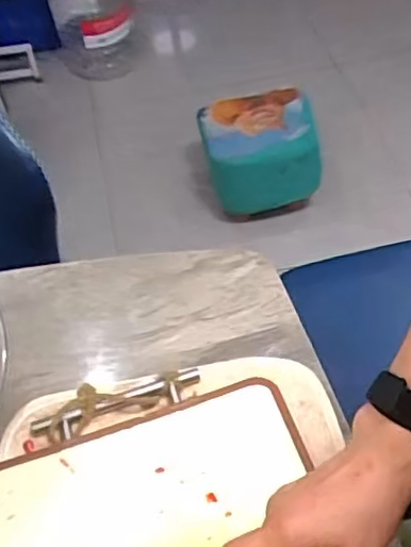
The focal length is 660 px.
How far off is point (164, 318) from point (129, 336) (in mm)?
38

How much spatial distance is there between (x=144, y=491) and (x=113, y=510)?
0.027 meters

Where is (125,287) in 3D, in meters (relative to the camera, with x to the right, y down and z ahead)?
(-0.079, 0.015, 0.675)

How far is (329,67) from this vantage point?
2005 mm

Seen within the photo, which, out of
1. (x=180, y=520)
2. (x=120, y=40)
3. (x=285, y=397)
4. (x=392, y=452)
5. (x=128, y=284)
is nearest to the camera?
(x=392, y=452)

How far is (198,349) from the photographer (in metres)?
0.619

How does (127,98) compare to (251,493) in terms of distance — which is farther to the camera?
(127,98)

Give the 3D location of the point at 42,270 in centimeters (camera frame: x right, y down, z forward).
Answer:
(-16.6, -0.2, 69.9)

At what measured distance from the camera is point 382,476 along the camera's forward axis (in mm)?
372

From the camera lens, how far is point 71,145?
6.085ft

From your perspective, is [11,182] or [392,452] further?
[11,182]

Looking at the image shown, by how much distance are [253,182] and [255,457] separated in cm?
101.2

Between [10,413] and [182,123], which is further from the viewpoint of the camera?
[182,123]

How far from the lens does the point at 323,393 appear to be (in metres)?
0.572

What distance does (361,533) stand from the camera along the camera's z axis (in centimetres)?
36.5

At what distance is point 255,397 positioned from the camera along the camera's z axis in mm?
559

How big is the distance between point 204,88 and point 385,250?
1038 millimetres

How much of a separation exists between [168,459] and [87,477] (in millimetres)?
66

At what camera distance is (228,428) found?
543 millimetres

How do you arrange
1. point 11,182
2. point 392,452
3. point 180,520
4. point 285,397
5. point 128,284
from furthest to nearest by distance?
point 11,182
point 128,284
point 285,397
point 180,520
point 392,452

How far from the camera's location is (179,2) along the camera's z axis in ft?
6.663

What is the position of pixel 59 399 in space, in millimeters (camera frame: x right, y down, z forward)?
(-126, 110, 584)

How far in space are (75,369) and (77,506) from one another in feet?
0.464
